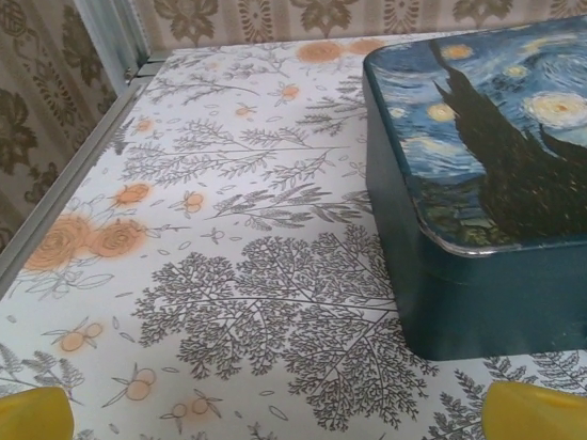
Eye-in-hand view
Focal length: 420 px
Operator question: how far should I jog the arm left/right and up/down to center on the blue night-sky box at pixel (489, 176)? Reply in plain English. Slide 0.069 m to the right and 0.036 m up.
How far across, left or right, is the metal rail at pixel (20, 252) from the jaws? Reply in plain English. Close to 0.165 m to the left.
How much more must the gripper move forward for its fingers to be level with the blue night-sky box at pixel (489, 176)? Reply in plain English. Approximately 0.060 m.
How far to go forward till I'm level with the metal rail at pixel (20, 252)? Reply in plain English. About 0.174 m, forward only.
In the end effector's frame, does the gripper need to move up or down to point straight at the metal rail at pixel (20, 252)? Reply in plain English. To aim directly at the metal rail at pixel (20, 252), the end effector must shift, in its own frame, down.
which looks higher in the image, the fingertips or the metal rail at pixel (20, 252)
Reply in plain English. In the image, the metal rail at pixel (20, 252) appears higher than the fingertips.
